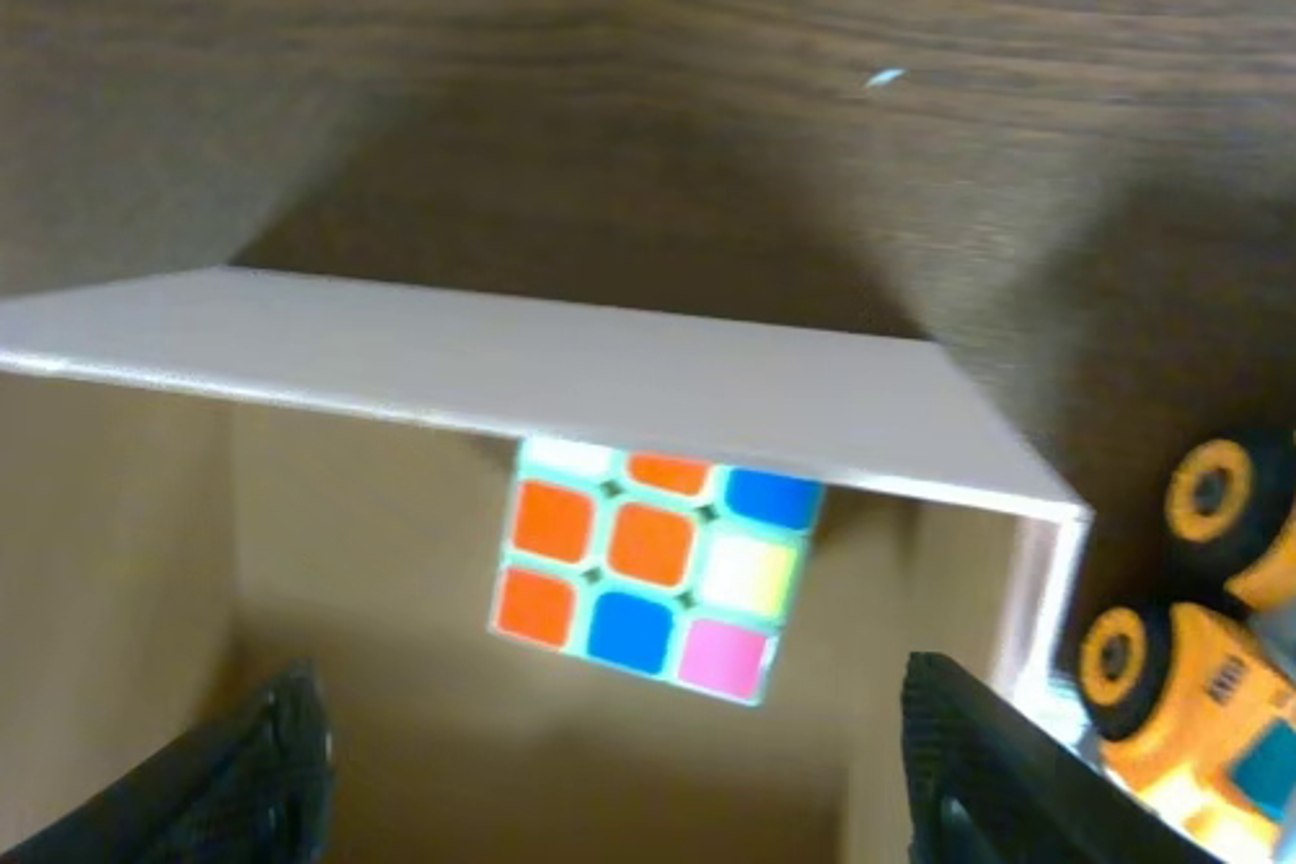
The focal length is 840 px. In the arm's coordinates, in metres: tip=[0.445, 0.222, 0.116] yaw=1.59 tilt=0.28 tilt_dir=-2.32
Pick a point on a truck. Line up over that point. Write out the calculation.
Truck: at (1258, 704)
Spot straight below the gripper: (671, 484)
Offset right in the image ≈ 0.110 m
Offset up in the image ≈ -0.035 m
Image right, in the arm's axes = (cos(yaw), sin(yaw)) = (cos(1.59), sin(1.59)) = (-0.019, 1.000)
Image up, in the arm's axes = (-sin(yaw), cos(yaw)) = (-1.000, -0.019)
Move = offset right × image right + offset up × image up = 0.110 × (-0.019, 1.000) + (-0.035) × (-1.000, -0.019) = (0.033, 0.111) m
Goal = tip + move = (0.445, 0.222) + (0.033, 0.111) = (0.478, 0.333) m
Length of the move = √(0.033² + 0.111²) = 0.116 m
Already lined up (within 0.02 m)? 0.116 ≥ 0.02, so no
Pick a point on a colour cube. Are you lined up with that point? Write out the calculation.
Colour cube: at (655, 541)
Spot straight below the gripper: (671, 484)
Offset right in the image ≈ -0.003 m
Offset up in the image ≈ -0.013 m
Image right, in the arm's axes = (cos(yaw), sin(yaw)) = (cos(1.59), sin(1.59)) = (-0.019, 1.000)
Image up, in the arm's axes = (-sin(yaw), cos(yaw)) = (-1.000, -0.019)
Move = offset right × image right + offset up × image up = -0.003 × (-0.019, 1.000) + (-0.013) × (-1.000, -0.019) = (0.013, -0.003) m
Goal = tip + move = (0.445, 0.222) + (0.013, -0.003) = (0.458, 0.219) m
Length of the move = √(0.013² + (-0.003)²) = 0.013 m
Lined up (within 0.02 m)? 0.013 < 0.02, so yes
